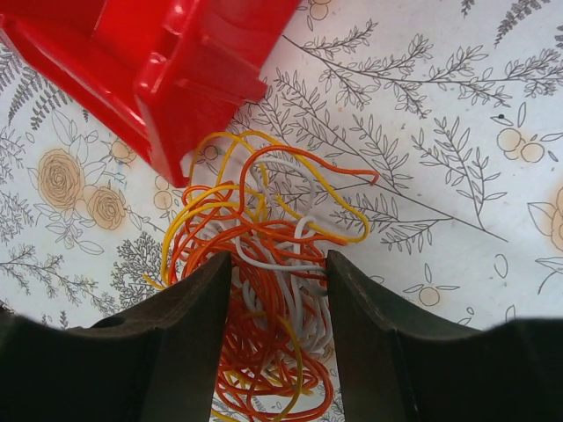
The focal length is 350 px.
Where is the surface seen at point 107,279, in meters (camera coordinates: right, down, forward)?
(-0.113, 0.042, 0.222)

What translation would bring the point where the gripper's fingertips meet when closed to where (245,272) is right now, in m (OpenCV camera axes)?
(-0.014, 0.006, 0.000)

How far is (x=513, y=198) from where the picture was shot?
0.479 feet

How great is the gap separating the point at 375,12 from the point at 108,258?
0.204 metres

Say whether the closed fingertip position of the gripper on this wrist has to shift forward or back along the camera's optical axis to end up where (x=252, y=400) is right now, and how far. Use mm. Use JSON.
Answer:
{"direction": "forward", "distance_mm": 48}

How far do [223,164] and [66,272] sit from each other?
0.142m

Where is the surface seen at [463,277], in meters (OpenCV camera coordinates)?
(0.083, 0.029, 0.156)

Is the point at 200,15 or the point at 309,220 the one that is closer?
the point at 200,15

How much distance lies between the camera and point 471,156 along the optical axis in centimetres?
14.9

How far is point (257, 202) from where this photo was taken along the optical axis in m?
0.172

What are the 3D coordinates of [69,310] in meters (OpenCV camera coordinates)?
(-0.147, 0.066, 0.237)

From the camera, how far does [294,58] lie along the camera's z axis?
0.544 feet

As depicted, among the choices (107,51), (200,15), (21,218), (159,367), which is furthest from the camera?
(21,218)

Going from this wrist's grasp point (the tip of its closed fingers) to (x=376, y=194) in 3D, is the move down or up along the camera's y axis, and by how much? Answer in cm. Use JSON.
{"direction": "up", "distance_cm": 2.9}

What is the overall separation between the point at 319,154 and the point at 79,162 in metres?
0.153

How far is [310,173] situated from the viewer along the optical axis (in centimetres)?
17.1

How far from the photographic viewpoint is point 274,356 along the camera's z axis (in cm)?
15.1

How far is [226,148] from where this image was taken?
18.4 cm

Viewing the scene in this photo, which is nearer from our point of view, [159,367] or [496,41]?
[159,367]

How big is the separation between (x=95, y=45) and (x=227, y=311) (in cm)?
16.5

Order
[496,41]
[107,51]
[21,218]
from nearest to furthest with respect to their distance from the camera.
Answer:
[496,41]
[107,51]
[21,218]

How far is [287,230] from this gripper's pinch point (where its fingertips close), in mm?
16

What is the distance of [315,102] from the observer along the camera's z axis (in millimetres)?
166

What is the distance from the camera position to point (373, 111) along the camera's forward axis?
158 mm

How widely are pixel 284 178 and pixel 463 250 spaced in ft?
0.295

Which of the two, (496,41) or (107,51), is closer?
(496,41)

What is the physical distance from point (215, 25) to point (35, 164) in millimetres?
187
